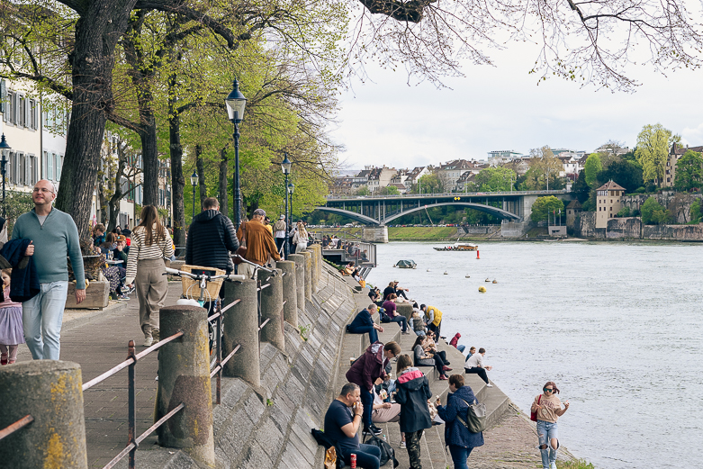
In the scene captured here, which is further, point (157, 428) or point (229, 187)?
point (229, 187)

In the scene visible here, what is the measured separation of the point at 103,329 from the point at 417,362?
7813 millimetres

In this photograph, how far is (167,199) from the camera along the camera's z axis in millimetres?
64968

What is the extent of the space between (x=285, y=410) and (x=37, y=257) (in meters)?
2.93

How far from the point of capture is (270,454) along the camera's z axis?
6.76m

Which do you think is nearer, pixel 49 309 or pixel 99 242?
pixel 49 309

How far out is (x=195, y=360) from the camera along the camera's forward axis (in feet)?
16.1

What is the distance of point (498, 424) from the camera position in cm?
1806

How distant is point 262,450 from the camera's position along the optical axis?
6.59 metres

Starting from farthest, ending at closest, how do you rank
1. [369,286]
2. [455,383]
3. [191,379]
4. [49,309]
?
[369,286]
[455,383]
[49,309]
[191,379]

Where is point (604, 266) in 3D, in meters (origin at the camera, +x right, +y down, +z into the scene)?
(22.95, 2.94, 78.53)

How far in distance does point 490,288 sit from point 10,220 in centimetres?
3725

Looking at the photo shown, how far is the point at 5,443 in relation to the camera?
2.79 meters

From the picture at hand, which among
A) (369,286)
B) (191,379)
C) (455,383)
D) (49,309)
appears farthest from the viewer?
(369,286)

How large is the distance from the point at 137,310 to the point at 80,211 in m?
2.21

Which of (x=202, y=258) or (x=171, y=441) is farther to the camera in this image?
(x=202, y=258)

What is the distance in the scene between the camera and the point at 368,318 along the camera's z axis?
18554mm

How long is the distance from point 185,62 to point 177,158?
5.76 meters

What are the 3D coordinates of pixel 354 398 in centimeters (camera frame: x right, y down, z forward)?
(3, 162, 859)

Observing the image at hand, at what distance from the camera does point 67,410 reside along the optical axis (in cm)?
287

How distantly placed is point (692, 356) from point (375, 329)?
17317mm

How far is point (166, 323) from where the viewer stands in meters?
4.87

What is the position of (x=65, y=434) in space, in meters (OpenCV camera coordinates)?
(-0.95, 0.66, 2.88)
